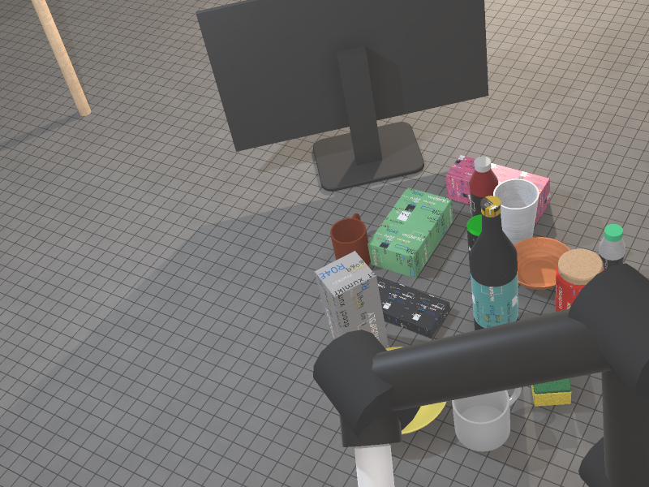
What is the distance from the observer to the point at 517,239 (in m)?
1.759

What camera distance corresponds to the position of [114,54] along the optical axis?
97.60 inches

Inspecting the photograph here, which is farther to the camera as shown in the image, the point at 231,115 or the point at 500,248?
the point at 231,115

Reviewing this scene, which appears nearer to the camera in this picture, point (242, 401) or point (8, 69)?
point (242, 401)

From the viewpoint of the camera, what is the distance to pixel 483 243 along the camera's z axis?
1.487m

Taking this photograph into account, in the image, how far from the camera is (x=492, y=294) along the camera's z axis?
1537 mm

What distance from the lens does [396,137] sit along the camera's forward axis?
6.710ft

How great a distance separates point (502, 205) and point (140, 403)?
0.731m

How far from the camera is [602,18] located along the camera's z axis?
225.0 centimetres

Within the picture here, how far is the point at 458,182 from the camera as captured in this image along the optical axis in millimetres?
1851

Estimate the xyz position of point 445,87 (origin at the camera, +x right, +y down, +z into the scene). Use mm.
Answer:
(246, -317, 1928)

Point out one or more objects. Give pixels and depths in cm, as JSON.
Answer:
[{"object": "box", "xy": [411, 308], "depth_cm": 168.5}]

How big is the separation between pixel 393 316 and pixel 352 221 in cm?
21.6

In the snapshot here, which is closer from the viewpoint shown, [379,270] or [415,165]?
[379,270]

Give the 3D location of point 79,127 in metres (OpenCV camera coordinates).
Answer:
(-0.586, -0.277, 2.274)

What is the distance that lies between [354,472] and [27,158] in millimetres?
1176

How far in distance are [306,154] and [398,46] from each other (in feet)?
1.137

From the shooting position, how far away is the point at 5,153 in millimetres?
2248
